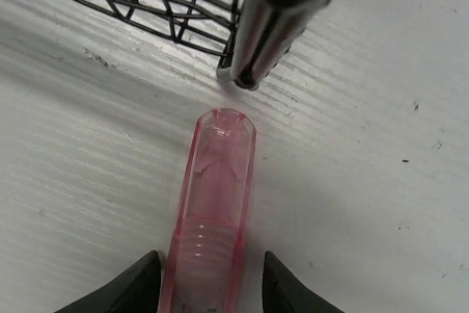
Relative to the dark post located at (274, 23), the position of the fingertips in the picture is lower.
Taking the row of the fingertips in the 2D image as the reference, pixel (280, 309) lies below it.
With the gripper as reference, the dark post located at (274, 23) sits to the right.
